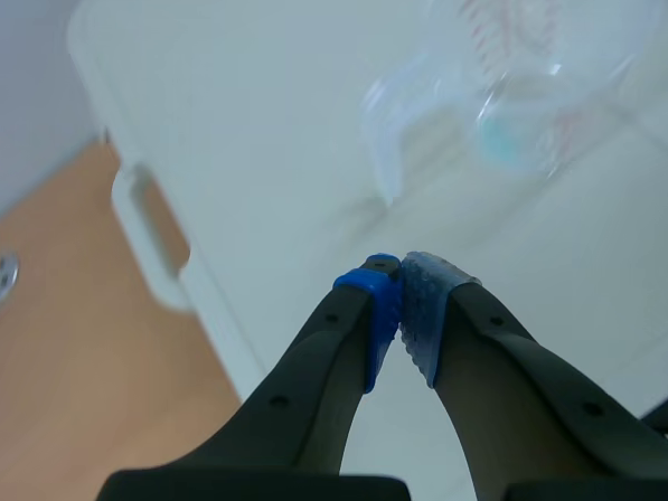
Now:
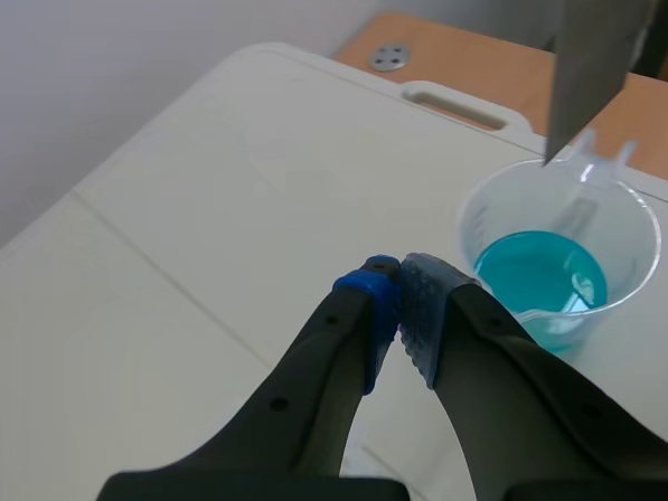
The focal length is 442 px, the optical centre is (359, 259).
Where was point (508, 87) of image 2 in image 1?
out of view
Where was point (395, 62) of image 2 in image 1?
out of view
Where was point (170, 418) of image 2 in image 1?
[371, 48]
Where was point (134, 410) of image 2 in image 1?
[336, 39]
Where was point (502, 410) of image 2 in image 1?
on the gripper
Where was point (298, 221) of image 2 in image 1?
out of view
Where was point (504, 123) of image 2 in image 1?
out of view
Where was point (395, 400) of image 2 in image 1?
[613, 50]
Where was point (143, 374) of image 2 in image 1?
[346, 11]
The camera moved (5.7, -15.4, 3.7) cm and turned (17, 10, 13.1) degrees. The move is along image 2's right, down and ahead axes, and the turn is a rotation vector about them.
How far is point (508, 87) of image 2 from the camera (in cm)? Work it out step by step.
In image 1: out of view, so can't triangulate
Depth ≈ 66.2 cm
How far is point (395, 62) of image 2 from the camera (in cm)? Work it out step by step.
In image 1: out of view, so can't triangulate
Depth ≈ 74.6 cm
